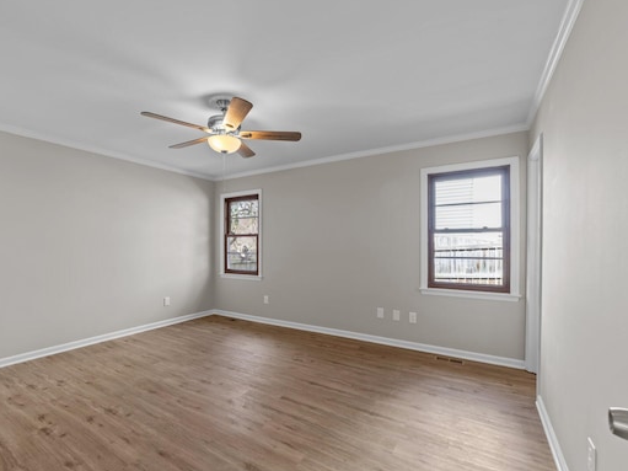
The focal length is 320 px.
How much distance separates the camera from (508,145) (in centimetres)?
371

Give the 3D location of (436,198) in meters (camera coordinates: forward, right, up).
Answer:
(4.13, 1.51, 0.45)

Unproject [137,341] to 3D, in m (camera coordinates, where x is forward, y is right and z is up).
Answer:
(4.14, -2.42, -1.44)

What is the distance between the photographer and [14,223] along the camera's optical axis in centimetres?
333

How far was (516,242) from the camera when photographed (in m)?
3.62

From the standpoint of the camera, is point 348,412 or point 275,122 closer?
point 348,412

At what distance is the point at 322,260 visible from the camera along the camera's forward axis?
4802mm

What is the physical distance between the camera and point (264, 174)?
539 cm

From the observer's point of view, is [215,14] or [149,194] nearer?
[215,14]

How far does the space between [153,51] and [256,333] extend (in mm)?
3703

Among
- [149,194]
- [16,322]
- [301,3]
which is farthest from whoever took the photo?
[149,194]

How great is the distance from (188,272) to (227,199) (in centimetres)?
151

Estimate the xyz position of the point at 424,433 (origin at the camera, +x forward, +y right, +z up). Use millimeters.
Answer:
(2290, 772, -1408)

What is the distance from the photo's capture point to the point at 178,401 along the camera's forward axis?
2585 millimetres

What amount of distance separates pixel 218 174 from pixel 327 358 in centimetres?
371

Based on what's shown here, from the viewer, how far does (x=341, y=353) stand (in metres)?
3.87

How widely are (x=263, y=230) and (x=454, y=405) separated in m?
3.69

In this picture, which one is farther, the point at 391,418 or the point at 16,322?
the point at 16,322

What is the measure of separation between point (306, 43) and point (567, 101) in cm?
160

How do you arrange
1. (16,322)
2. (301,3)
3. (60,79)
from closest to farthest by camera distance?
(301,3) < (60,79) < (16,322)

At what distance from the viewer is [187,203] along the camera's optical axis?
539 centimetres

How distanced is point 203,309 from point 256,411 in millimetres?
3574

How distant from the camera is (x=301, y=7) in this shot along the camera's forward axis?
71.1 inches
